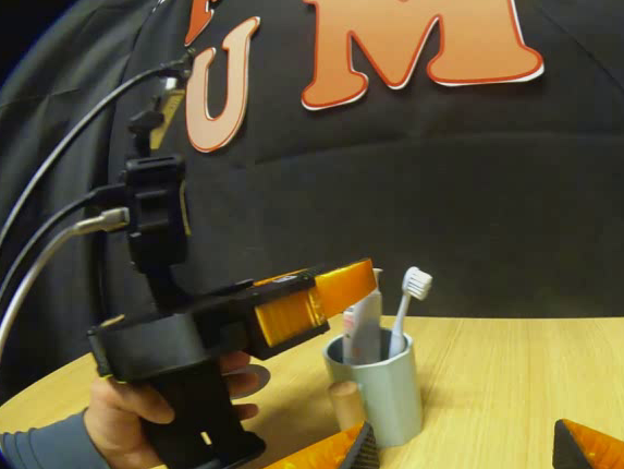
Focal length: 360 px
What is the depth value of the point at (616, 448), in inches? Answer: That's 2.5 in.
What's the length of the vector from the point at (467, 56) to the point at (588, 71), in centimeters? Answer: I get 16.6 cm.
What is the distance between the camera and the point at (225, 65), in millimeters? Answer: Estimated at 671 mm.
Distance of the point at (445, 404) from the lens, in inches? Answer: Looks like 12.2 in.
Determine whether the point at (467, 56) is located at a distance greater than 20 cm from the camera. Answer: Yes.
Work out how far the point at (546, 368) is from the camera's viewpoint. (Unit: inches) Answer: I'd say 12.3 in.
